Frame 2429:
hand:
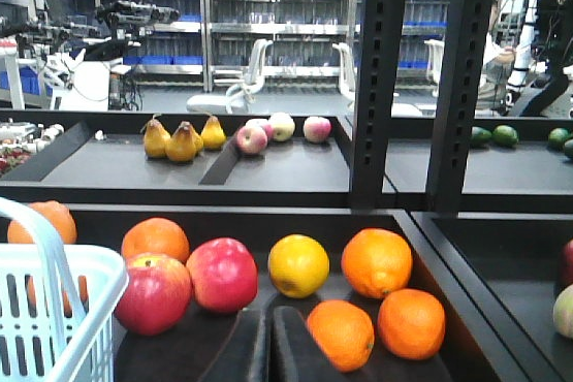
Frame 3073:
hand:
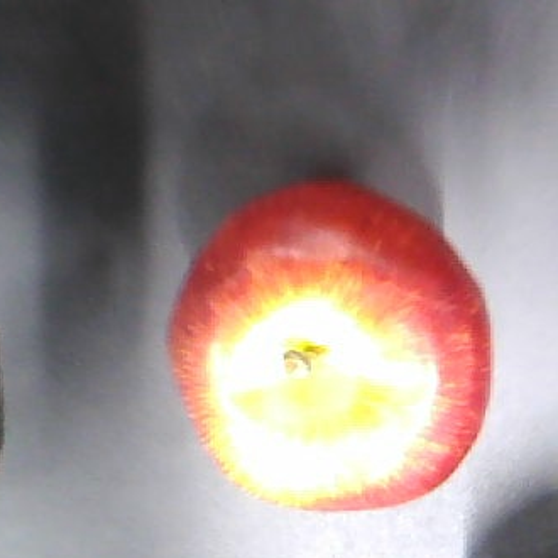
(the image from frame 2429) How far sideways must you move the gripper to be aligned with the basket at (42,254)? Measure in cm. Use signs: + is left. +14.1
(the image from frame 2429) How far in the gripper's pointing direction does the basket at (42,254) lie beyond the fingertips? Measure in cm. 19.0
